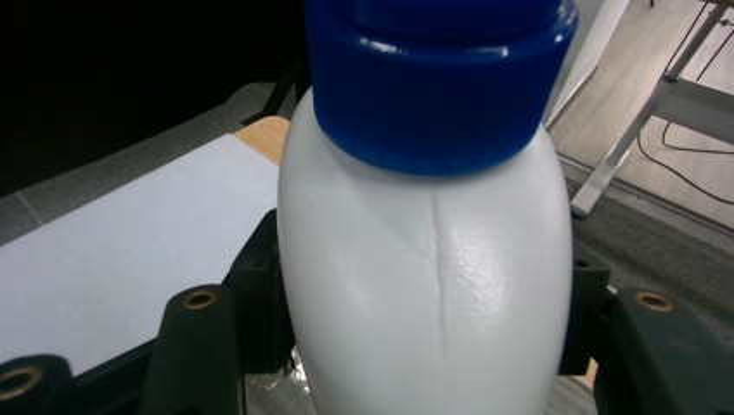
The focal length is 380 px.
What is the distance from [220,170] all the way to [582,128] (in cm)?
166.8

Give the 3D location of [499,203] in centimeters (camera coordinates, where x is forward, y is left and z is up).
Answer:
(6.8, -2.4, 0.1)

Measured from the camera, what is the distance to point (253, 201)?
410 mm

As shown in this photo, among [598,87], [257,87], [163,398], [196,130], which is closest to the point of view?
[163,398]

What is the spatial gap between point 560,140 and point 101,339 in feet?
5.518

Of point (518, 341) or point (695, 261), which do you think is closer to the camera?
point (518, 341)

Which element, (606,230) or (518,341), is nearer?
(518,341)

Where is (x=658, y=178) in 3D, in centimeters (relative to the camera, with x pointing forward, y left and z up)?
(143.9, -112.7, 10.8)

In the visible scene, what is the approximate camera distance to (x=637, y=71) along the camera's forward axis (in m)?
2.029

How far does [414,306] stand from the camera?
0.198 feet

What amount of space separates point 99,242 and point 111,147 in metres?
1.147

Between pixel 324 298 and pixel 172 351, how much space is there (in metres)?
0.024

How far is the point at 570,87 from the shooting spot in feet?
5.011

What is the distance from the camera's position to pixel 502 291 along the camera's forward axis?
6.2cm

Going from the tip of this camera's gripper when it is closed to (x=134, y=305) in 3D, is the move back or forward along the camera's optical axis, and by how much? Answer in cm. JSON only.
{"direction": "forward", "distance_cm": 20.7}

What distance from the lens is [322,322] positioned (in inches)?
2.50

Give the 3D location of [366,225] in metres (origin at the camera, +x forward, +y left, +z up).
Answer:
(0.066, 0.000, -0.003)

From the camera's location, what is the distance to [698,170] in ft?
4.887

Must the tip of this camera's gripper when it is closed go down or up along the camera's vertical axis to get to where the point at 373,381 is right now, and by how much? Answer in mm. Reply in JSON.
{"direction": "down", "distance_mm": 21}

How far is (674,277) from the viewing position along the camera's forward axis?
1.132m

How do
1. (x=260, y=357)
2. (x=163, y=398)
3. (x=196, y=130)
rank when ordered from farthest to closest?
(x=196, y=130), (x=260, y=357), (x=163, y=398)

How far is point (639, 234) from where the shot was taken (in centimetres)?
124.2

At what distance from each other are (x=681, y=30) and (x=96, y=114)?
331.1 centimetres

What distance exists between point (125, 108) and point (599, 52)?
6.588ft

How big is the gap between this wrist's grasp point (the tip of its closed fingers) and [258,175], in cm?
35.3

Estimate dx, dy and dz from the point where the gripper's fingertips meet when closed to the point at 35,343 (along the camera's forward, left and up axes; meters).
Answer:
(0.182, 0.269, -0.101)

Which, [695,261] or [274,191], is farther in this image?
[695,261]
